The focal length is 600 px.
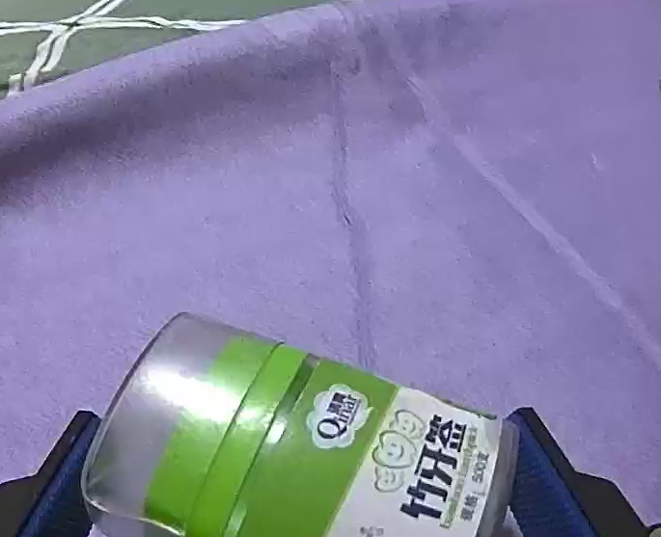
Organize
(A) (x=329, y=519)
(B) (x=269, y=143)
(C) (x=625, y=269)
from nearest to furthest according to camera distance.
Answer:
(A) (x=329, y=519)
(C) (x=625, y=269)
(B) (x=269, y=143)

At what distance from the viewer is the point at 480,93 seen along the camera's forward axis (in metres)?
0.24

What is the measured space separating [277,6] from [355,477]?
66.7cm

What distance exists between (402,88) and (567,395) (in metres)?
0.14

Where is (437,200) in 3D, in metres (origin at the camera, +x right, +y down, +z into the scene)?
(0.037, -0.023, 0.201)

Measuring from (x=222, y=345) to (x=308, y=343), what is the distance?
0.06 m

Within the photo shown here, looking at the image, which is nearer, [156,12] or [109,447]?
[109,447]

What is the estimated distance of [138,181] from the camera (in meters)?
0.20

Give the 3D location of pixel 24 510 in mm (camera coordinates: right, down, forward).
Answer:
(-46, 37, 76)

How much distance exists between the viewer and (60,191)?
20.0 cm

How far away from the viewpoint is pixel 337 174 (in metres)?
0.21

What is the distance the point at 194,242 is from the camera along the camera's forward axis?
0.19 m

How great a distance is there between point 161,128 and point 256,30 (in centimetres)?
5.9

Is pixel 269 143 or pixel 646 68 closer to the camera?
pixel 269 143

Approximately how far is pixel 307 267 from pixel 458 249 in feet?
0.16

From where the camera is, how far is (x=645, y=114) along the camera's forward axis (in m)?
0.24

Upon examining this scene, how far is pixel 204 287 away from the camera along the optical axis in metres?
0.18

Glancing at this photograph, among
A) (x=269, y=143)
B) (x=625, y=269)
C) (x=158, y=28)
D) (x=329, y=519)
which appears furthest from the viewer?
(x=158, y=28)

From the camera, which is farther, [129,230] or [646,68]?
[646,68]

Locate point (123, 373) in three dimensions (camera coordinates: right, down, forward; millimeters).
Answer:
(-57, 29, 156)

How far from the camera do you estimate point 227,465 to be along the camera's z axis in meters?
0.09

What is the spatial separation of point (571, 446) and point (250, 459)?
95 millimetres

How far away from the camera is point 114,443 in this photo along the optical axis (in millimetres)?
92
